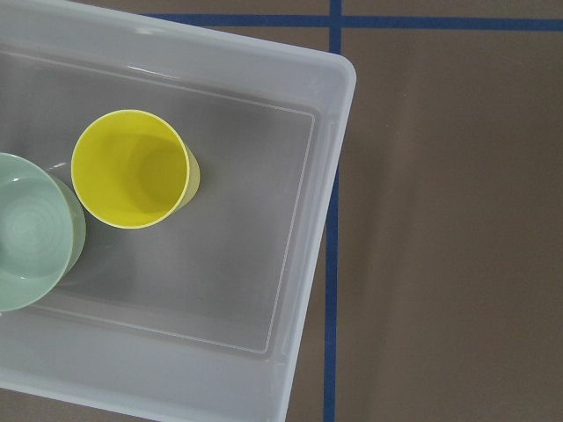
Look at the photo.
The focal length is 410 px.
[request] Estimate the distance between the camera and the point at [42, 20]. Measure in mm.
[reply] The point at [42, 20] sits 278 millimetres from the camera.
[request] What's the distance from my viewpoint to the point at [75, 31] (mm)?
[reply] The distance from the camera to the point at [75, 31] comes out to 287 millimetres.
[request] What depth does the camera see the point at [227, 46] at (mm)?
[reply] Relative to the camera, the point at [227, 46] sits at a depth of 255 millimetres.
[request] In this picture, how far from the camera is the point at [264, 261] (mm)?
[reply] In camera coordinates, the point at [264, 261] has a depth of 349 millimetres.
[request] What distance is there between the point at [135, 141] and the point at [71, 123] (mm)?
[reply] A string stretched from the point at [135, 141] to the point at [71, 123] would measure 78 millimetres.
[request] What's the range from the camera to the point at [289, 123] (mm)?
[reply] The distance from the camera to the point at [289, 123] comes out to 345 millimetres.
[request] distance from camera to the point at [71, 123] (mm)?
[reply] Measured from the camera, the point at [71, 123] is 348 millimetres away.
